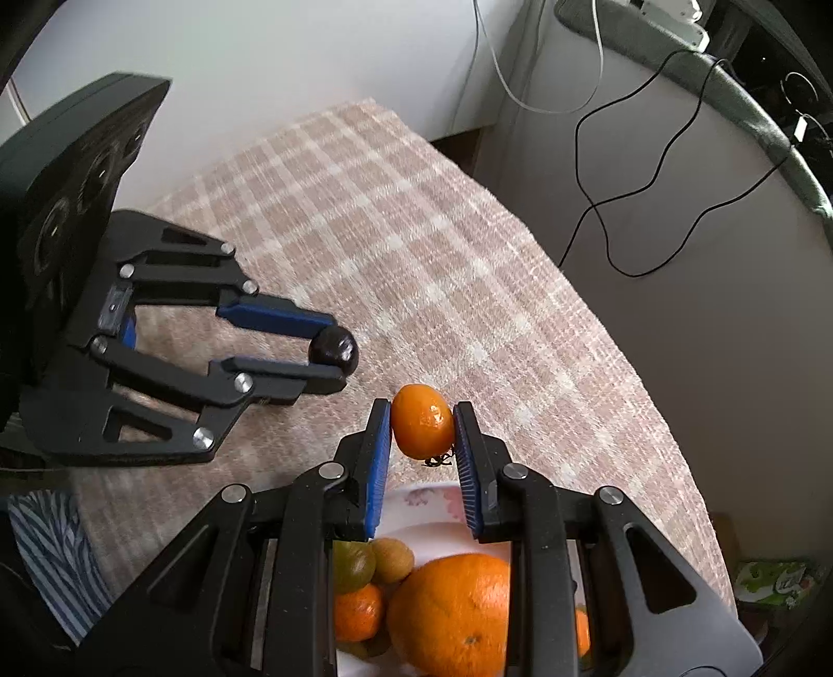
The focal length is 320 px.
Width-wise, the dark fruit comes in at 0.023 metres.
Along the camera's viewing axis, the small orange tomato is 0.108 metres out.
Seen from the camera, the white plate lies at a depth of 0.134 metres.
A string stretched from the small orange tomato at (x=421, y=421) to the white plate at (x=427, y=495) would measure 0.053 metres.
